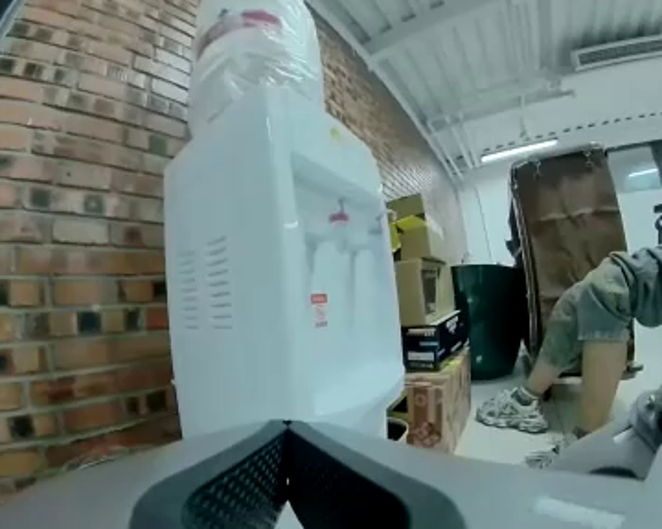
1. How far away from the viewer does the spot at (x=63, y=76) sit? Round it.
0.38 m.
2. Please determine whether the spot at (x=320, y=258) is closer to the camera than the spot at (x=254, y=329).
No.
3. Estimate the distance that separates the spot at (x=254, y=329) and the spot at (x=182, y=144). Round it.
0.60 m.
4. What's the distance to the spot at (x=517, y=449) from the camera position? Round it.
0.75 m.
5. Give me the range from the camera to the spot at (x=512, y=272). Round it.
1.54 m.
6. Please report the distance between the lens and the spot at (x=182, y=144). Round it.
0.63 m.
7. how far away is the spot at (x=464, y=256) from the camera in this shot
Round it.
4.40 m.
